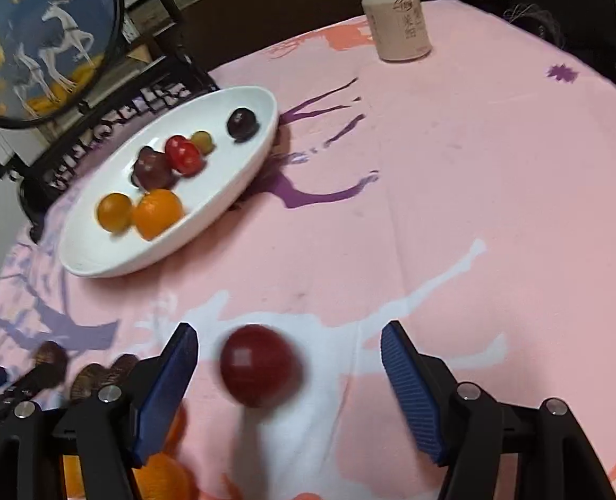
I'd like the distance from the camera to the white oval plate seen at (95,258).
That's 25.8 centimeters.
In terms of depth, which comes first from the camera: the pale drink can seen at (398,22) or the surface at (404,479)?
The surface at (404,479), I think.
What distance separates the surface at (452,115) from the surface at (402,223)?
Around 11.5 centimeters.
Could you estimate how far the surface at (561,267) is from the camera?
It's roughly 12.7 centimeters from the lens.
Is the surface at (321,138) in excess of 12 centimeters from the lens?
yes
